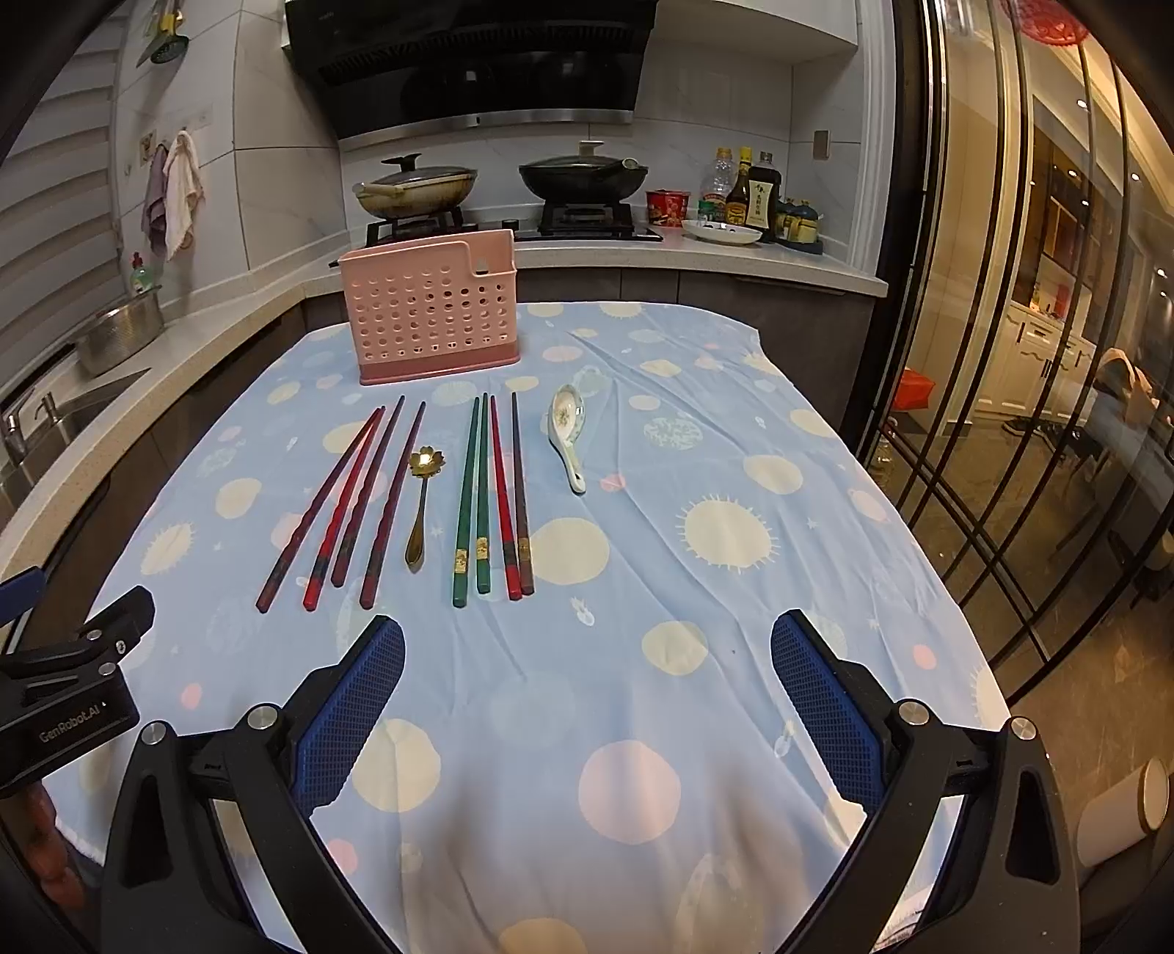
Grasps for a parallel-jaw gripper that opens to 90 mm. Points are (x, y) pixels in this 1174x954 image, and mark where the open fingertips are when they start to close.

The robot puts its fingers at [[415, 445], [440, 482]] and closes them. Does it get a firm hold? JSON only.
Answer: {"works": true}

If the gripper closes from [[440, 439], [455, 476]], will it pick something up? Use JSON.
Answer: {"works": false, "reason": "slips"}

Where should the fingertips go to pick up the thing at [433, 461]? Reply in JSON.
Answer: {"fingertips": [[423, 487], [429, 442]]}

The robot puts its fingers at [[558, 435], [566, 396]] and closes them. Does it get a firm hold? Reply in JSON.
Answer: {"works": false, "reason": "slips"}

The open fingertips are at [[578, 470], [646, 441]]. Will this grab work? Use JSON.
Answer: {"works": false, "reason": "misses"}

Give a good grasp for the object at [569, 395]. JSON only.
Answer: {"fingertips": [[529, 426], [594, 403]]}

